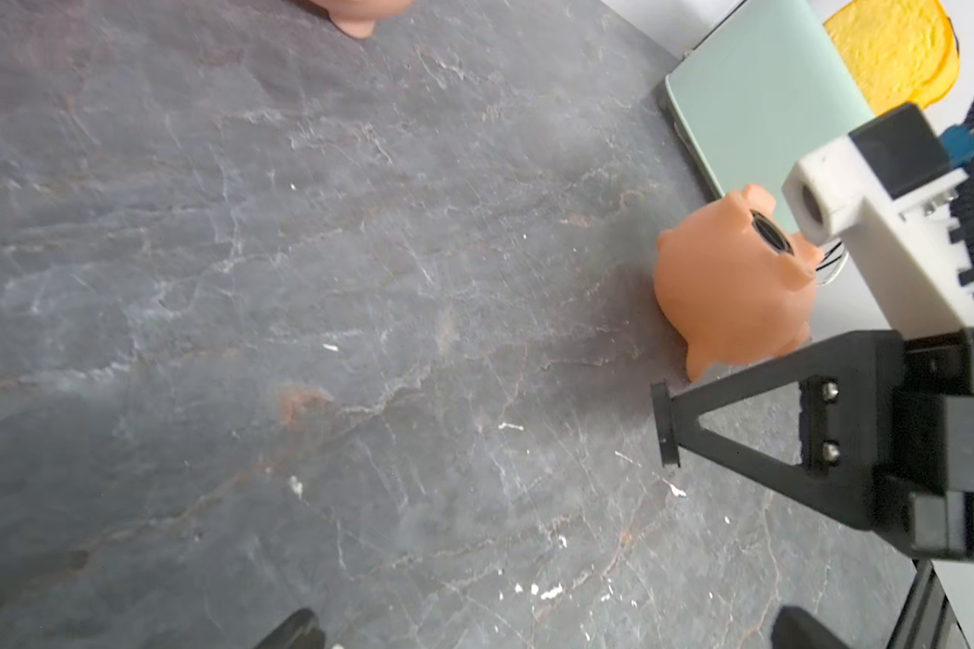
Along the gripper's forward direction, how far do the fingertips have left to the peach-tan piggy bank seen at [728, 289]? 9.6 inches
Left/right offset of the peach-tan piggy bank seen at [728, 289] with respect to the end effector? 4.8 inches right
